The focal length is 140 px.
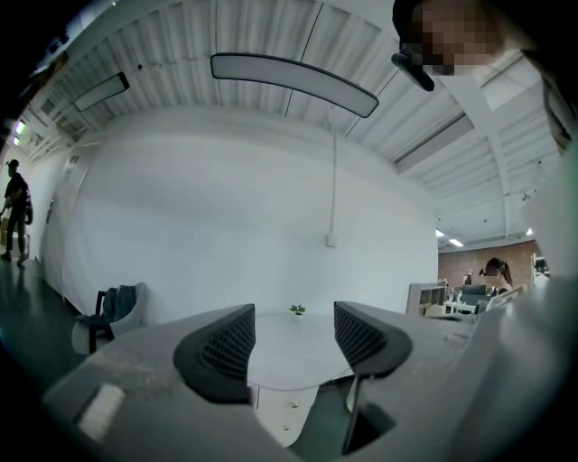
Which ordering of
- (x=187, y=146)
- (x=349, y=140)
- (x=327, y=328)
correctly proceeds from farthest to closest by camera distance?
(x=349, y=140) > (x=187, y=146) > (x=327, y=328)

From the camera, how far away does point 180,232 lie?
2.576ft

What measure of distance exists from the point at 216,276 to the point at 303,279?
0.60m

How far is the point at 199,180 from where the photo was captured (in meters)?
0.87

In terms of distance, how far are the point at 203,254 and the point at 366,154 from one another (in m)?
1.88

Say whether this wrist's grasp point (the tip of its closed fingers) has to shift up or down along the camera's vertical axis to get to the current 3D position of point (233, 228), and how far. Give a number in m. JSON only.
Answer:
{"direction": "up", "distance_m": 0.091}

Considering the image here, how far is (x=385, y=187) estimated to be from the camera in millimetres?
1311

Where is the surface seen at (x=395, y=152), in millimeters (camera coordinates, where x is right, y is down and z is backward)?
(1265, -1016, -1276)

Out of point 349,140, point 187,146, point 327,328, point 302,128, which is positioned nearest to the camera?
point 327,328

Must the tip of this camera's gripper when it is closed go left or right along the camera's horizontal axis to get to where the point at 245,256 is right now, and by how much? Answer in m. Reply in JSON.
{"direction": "left", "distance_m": 0.322}

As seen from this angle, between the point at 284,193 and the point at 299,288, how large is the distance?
2.332 feet

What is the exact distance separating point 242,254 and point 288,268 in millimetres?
328

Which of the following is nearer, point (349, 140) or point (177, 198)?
point (177, 198)

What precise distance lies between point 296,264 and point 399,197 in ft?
4.88

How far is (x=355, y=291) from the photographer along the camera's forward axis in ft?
3.35

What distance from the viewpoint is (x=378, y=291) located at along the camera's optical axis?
42.47 inches

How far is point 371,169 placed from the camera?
1.30 meters

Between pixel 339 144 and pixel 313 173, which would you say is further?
pixel 339 144

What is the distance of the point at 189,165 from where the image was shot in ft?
2.83

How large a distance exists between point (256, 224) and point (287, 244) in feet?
0.87

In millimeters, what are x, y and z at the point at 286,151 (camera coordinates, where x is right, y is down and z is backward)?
(-48, -734, -1081)

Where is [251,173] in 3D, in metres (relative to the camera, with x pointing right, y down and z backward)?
(-0.315, -0.471, -0.973)

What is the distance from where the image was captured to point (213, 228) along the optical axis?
84.8 centimetres

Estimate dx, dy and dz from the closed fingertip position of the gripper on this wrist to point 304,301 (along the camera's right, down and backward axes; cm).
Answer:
(8.2, 43.4, -80.2)

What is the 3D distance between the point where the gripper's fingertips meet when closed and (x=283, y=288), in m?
0.85

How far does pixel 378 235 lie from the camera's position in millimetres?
1168

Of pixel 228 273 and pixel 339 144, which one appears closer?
pixel 228 273
